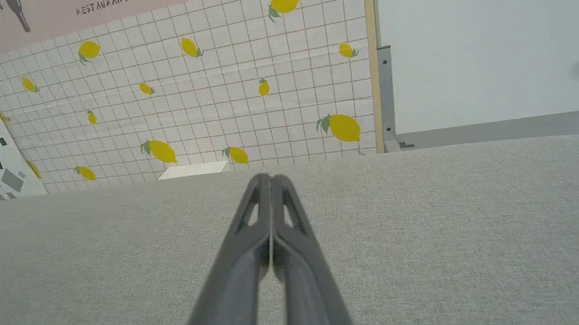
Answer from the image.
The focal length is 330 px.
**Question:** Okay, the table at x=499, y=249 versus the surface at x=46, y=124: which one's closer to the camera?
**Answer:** the table at x=499, y=249

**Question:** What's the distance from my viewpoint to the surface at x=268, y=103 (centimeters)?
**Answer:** Close to 92.9 cm.

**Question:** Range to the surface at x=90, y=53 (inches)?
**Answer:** Around 35.8 in.

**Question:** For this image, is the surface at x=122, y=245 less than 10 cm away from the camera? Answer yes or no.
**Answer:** no

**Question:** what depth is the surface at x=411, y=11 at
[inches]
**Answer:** 37.0 in from the camera.

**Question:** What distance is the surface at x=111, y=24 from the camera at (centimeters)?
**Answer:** It's 86.3 cm away.

